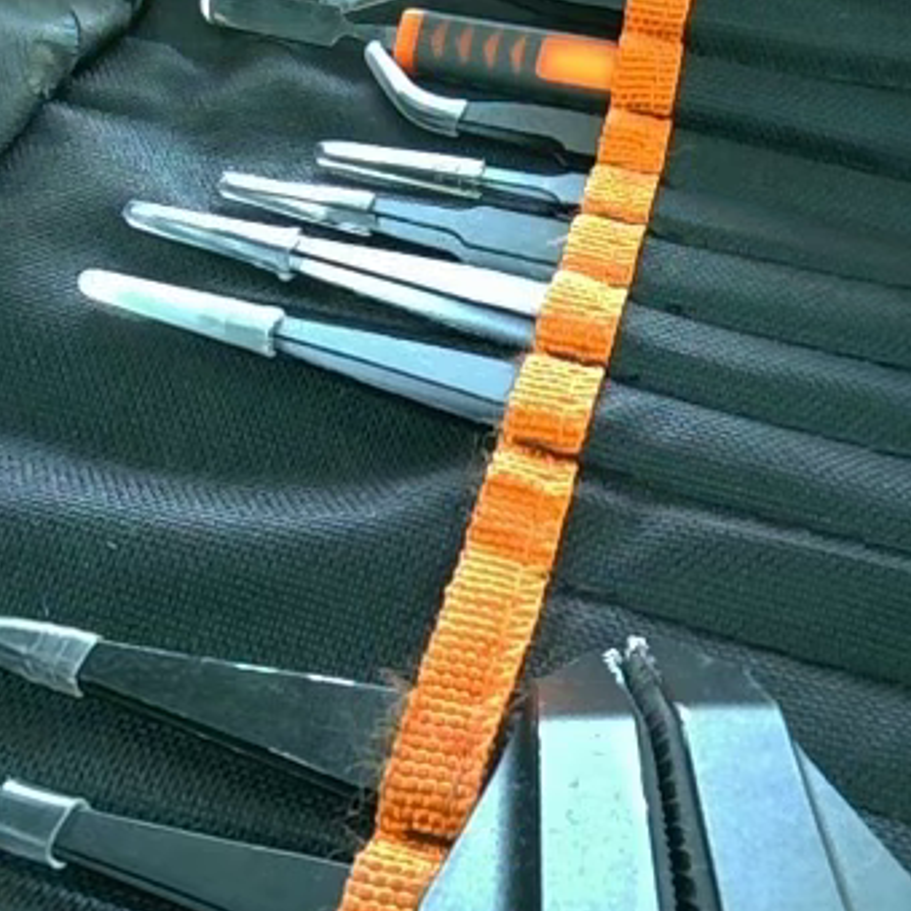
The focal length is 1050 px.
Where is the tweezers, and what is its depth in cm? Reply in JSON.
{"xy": [486, 304], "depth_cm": 13.4}
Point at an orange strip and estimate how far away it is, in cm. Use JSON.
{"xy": [491, 601], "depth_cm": 11.2}
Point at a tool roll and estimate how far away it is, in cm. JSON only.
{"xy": [821, 486], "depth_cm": 12.2}
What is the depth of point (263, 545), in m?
0.113
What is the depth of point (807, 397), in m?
0.130
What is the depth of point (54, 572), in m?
0.112
